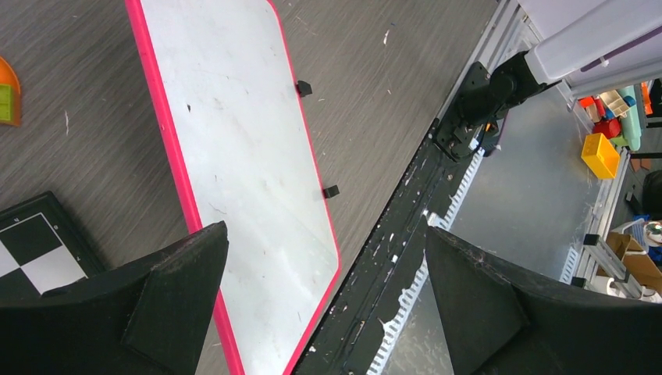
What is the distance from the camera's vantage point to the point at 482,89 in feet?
1.82

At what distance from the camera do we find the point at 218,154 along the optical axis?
213mm

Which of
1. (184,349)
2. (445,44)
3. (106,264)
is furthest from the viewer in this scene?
(445,44)

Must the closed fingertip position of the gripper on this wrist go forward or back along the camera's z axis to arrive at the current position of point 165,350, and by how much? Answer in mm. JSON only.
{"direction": "back", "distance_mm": 57}

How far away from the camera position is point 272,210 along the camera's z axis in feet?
0.90

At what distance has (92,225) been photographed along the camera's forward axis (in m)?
0.35

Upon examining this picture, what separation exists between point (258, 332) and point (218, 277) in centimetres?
9.2

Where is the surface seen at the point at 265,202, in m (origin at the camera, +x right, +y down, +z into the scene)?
(-0.051, 0.010, 0.266)

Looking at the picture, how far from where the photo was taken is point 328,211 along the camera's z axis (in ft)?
1.47

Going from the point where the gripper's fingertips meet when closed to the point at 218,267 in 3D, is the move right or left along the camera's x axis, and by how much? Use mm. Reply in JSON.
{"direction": "left", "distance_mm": 43}

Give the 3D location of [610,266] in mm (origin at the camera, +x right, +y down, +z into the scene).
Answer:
(663, 182, 789)

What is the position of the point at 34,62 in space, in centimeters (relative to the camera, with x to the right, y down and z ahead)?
(-29.3, -12.6, 33.1)

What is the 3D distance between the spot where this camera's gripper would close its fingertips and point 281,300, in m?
0.13

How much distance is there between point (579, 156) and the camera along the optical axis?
791 millimetres

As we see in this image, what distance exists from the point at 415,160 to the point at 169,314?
0.50 m

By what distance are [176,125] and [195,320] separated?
0.354 feet

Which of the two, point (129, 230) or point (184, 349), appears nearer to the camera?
point (184, 349)

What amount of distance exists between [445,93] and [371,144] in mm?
193

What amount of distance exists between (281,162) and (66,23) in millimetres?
269

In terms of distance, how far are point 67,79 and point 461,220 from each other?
1.919 ft

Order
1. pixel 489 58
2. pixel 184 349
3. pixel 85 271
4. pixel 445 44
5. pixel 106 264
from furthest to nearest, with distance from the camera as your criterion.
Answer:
1. pixel 489 58
2. pixel 445 44
3. pixel 106 264
4. pixel 85 271
5. pixel 184 349

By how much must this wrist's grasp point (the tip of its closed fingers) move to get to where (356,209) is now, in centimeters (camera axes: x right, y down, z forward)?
(4.0, 1.2, 34.7)

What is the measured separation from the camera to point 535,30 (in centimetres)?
73.8

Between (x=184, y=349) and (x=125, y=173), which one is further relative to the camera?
(x=125, y=173)

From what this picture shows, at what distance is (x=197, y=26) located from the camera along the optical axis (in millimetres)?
225

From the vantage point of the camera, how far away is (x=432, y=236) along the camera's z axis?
5.34 inches

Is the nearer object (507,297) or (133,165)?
(507,297)
